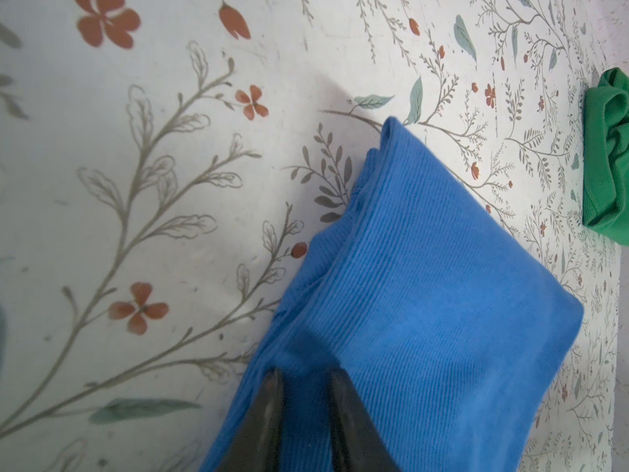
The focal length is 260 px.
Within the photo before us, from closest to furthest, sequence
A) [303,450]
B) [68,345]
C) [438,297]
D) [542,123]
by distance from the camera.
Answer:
[68,345]
[303,450]
[438,297]
[542,123]

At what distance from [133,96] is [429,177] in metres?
0.107

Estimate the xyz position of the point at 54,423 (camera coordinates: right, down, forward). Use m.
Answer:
(-0.069, 0.047, 0.069)

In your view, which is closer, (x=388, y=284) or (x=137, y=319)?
(x=137, y=319)

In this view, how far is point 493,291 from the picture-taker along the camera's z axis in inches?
5.43

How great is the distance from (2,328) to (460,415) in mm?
173

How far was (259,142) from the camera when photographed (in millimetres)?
99

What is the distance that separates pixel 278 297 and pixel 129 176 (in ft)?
0.202

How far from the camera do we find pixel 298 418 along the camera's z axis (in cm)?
9.3

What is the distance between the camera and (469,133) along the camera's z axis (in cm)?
18.2

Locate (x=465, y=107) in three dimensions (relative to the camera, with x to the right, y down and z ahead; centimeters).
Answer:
(10.2, -8.1, 17.9)

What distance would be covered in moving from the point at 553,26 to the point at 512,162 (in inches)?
6.53

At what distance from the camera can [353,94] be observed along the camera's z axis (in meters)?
0.124

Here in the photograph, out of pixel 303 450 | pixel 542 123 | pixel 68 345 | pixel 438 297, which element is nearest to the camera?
pixel 68 345

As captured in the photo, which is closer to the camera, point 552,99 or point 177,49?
point 177,49

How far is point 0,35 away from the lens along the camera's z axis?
0.063 m

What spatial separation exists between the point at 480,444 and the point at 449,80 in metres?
0.200

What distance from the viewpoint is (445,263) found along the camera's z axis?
0.115m

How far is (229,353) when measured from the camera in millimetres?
94

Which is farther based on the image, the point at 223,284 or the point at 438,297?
the point at 438,297

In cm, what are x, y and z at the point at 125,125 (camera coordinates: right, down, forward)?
(-5.6, -3.0, 7.7)

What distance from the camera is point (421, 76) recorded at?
0.502 ft

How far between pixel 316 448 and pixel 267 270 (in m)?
0.061
